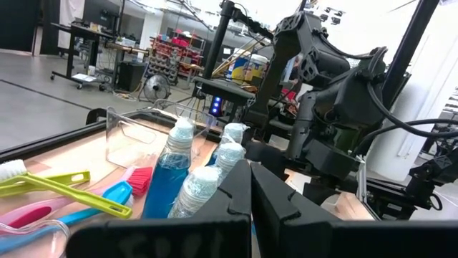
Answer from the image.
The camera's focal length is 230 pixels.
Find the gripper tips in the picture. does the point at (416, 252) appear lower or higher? lower
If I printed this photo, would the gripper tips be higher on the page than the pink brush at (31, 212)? yes
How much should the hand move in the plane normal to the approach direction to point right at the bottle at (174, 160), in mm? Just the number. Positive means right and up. (-82, -79)
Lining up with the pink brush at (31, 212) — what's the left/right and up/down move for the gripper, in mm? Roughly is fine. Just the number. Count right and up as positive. (-251, -131)
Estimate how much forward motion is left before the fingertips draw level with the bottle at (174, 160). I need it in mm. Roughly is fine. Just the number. 164
